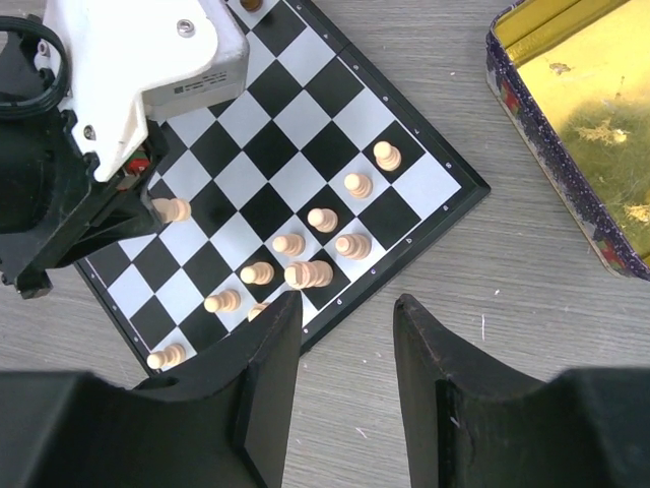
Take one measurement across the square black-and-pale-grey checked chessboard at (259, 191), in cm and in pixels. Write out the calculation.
Physical span ≈ 27.6 cm
Opposite edges: (118, 328), (381, 76)
Span in pixels = √((381 - 118)² + (328 - 76)²) = 364 px
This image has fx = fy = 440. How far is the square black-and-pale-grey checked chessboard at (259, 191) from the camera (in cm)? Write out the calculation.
Distance from the camera = focal length × physical span / span in pixels = 440 × 27.6 / 364 = 33.4 cm
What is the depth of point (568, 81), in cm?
28.0
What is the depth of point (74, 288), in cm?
37.7
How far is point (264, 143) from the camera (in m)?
0.32
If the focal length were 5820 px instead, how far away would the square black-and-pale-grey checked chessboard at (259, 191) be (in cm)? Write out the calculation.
Distance from the camera = focal length × physical span / span in pixels = 5820 × 27.6 / 364 = 441.3 cm
